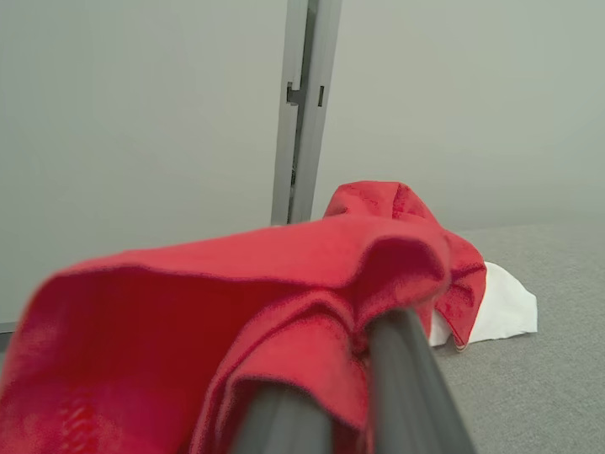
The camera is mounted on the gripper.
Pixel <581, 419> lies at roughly 12 inches from the camera.
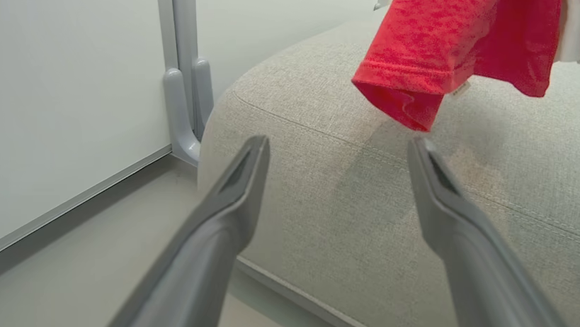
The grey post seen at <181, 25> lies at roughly 25 inches from the camera.
